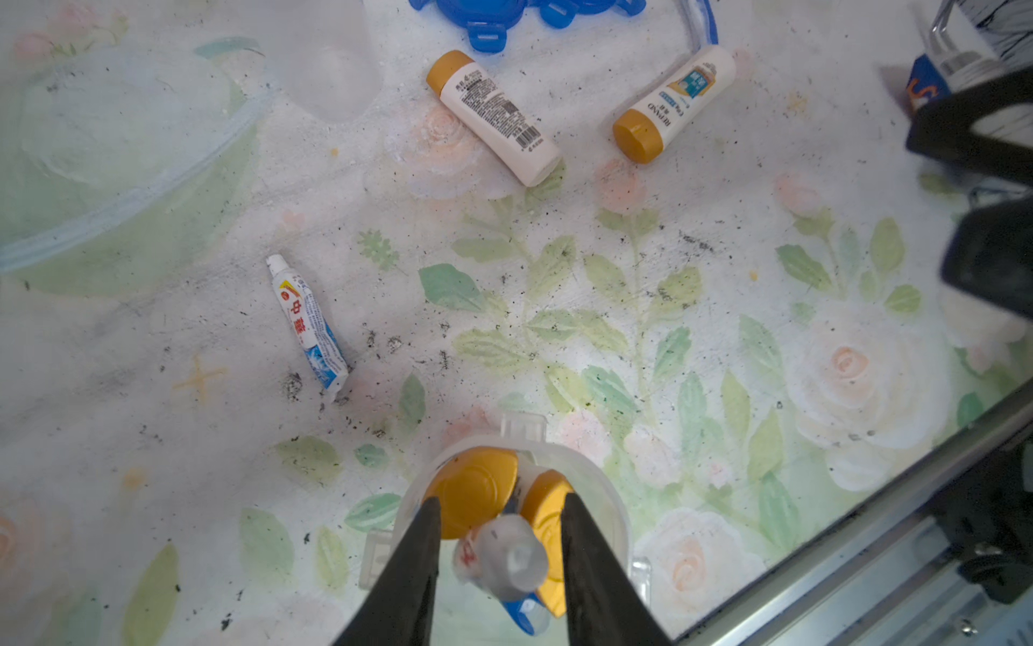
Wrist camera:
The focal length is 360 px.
**Question:** the barcode bottle at (491,114) broader than 2 inches
**Answer:** no

**Question:** What's nearer the camera in this picture, the loose tube or the barcode bottle at (491,114)?
**Answer:** the loose tube

**Question:** Give the true size of the barcode bottle at (491,114) along its longest axis. Answer in inches. Round it.
**Answer:** 5 inches

**Question:** What depth would a depth sensor at the camera report for the REPAND bottle at (673,101) in inches? Round it.
**Answer:** 12 inches

**Question:** How far are the barcode bottle at (491,114) and the loose tube at (307,322) from each other in inches? Round it.
**Answer:** 8 inches

